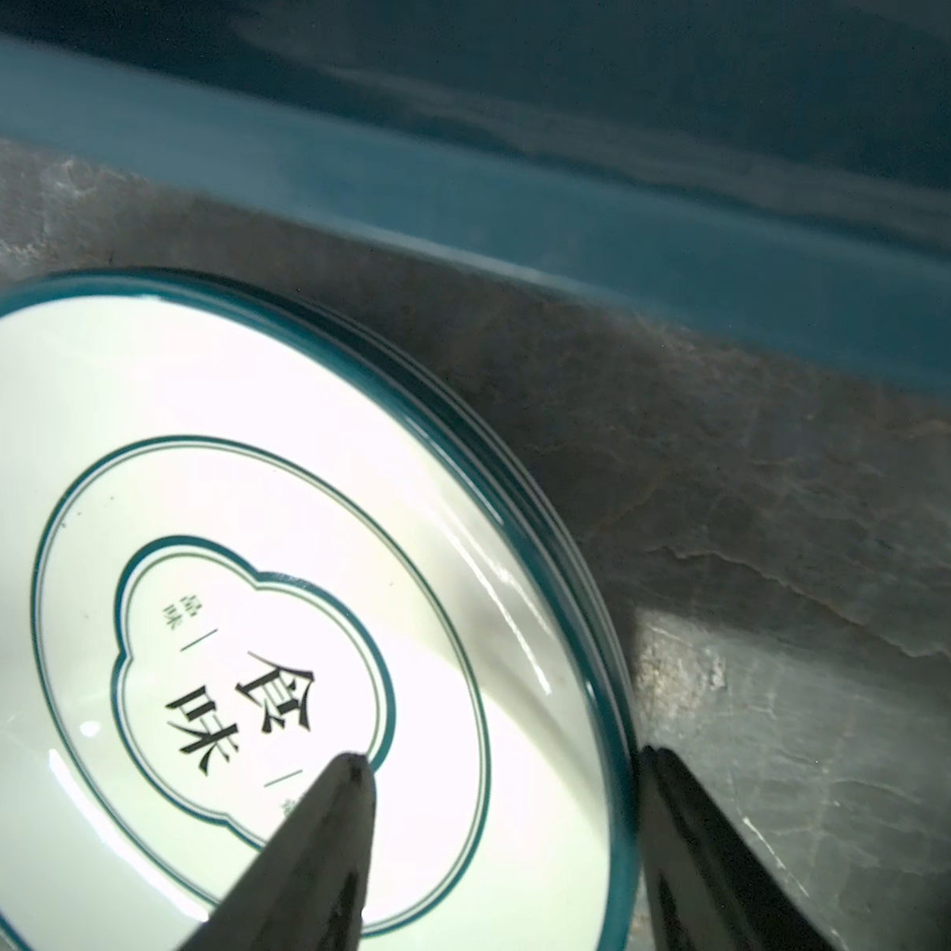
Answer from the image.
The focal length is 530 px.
Relative to my fingers, the white plate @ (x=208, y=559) is on my left.
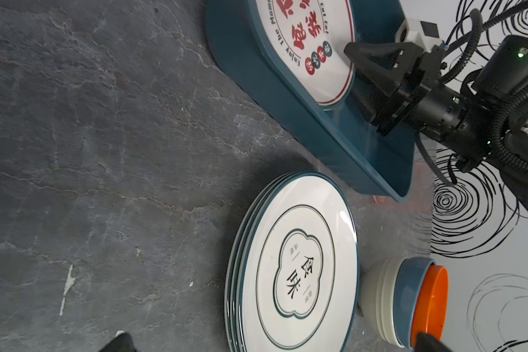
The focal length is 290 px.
Relative to my fingers, the top plate @ (x=303, y=3) is on my right.
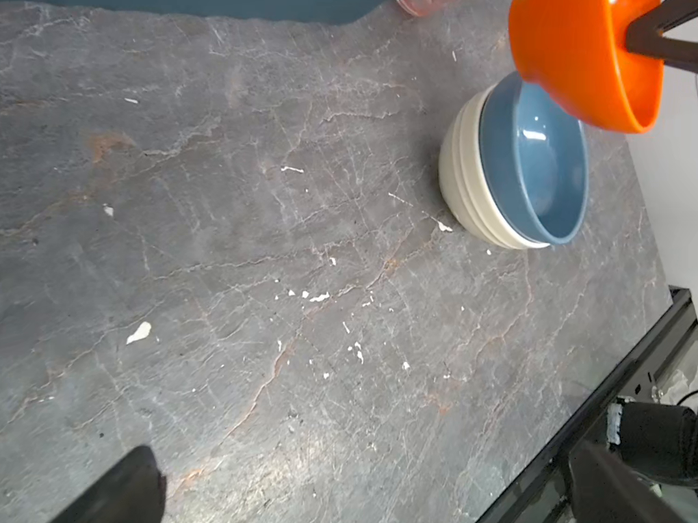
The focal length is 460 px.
Relative to my fingers, the blue bowl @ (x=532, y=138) is on my right.
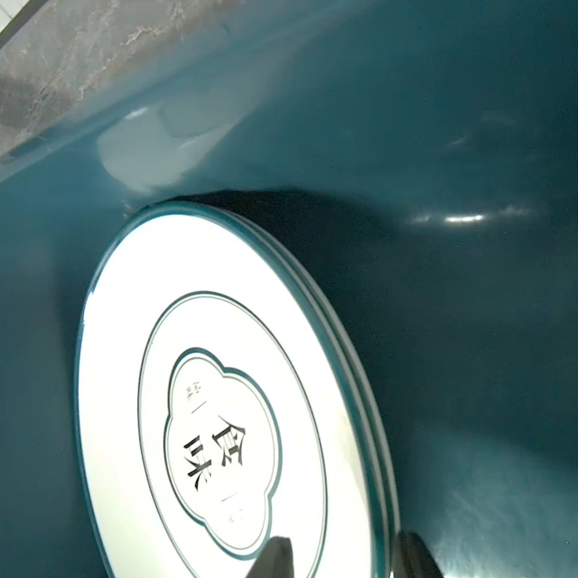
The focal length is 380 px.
Relative to my fingers, the white plate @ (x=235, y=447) is on my left.
